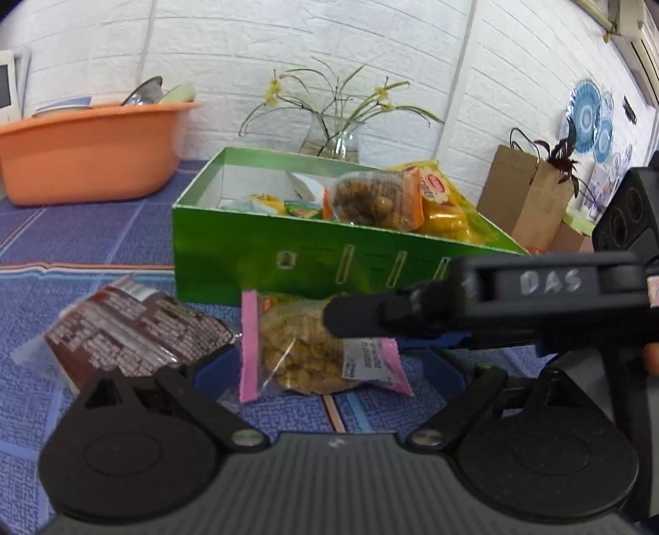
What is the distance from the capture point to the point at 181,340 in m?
0.128

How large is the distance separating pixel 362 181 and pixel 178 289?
14.3 centimetres

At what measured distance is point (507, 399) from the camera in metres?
0.075

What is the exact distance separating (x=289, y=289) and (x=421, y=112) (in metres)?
0.431

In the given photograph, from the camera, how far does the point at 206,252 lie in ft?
0.569

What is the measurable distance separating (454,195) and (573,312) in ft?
0.616

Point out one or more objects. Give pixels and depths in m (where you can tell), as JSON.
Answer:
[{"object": "orange basin", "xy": [82, 152]}, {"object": "brown paper bag", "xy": [523, 202], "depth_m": 0.671}, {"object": "green box", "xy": [255, 247], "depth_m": 0.178}, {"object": "orange-edged pack", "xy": [375, 198], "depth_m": 0.195}, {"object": "yellow bag", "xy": [441, 202], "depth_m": 0.221}, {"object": "brown pack", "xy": [132, 333], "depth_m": 0.117}]

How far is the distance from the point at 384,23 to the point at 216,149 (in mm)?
434

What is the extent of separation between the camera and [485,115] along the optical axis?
0.663m

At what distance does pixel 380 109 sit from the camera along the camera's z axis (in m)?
0.483

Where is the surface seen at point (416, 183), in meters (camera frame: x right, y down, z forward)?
(0.055, -0.064, 0.209)

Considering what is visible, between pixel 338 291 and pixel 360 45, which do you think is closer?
pixel 338 291

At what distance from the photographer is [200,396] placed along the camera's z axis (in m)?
0.074

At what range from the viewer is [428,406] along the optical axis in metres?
0.164

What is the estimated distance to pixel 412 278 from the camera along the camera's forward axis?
21.5cm

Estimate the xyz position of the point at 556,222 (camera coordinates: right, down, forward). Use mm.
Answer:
(660, -154, 753)

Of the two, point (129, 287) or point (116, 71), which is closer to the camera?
point (129, 287)

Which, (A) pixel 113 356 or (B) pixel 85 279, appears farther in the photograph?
(B) pixel 85 279
